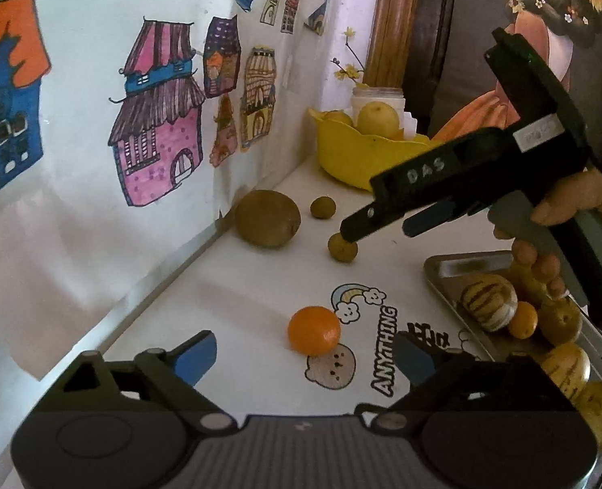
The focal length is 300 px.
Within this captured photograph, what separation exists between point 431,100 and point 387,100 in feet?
1.300

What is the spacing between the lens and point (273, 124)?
328mm

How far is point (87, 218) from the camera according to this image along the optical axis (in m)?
0.121

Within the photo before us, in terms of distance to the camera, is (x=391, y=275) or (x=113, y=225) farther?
(x=391, y=275)

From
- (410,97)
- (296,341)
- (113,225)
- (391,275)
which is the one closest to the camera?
(113,225)

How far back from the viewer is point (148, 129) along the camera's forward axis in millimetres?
147

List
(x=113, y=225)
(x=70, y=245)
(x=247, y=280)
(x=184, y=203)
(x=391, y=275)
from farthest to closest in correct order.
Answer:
(x=391, y=275), (x=247, y=280), (x=184, y=203), (x=113, y=225), (x=70, y=245)

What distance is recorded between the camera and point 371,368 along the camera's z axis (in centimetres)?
18.1

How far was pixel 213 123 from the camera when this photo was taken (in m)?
0.204

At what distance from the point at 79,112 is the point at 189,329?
14.8 cm

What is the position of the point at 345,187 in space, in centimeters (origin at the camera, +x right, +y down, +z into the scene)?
(6.8, -8.7, 44.9)

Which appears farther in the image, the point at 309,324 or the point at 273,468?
the point at 309,324

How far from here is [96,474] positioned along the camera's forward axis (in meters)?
0.031

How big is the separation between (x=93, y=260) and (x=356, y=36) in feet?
1.833

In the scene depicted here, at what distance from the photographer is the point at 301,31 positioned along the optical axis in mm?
317

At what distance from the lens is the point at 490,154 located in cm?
12.6

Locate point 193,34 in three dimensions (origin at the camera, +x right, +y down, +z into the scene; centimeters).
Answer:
(-6.7, -13.3, 14.6)

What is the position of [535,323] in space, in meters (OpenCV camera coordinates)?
(0.211, 0.067, 0.202)

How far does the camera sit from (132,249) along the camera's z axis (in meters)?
0.154

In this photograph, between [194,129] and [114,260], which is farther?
[194,129]

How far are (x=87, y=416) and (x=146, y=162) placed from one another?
5.70 inches

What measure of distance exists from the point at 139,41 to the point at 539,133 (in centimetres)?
21.2

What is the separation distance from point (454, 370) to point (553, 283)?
0.135 meters
